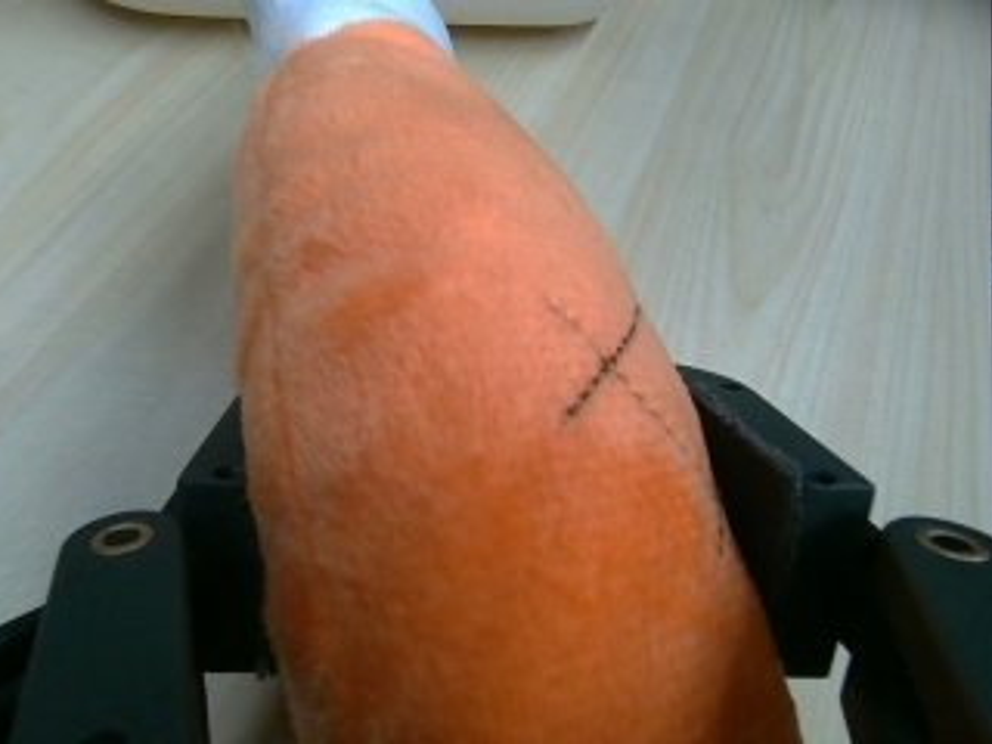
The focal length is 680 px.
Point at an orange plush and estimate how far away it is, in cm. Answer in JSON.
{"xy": [509, 596], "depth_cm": 5.6}
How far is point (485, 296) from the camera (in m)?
0.06
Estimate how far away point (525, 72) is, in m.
0.19
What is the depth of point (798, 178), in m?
0.20
